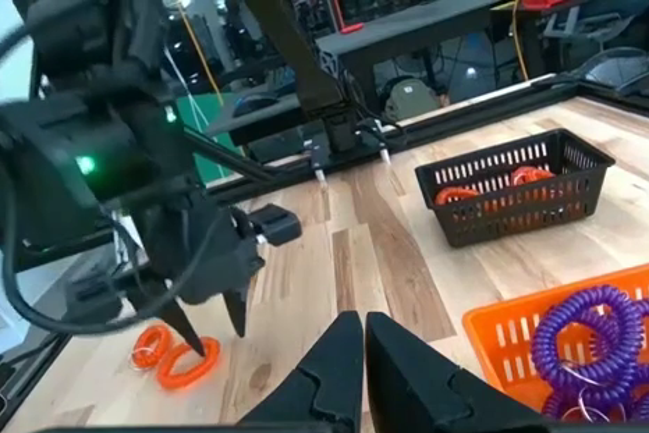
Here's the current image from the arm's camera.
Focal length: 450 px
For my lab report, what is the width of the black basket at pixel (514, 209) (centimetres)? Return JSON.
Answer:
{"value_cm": 14.9}
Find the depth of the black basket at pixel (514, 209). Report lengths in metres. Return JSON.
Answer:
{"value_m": 0.400}
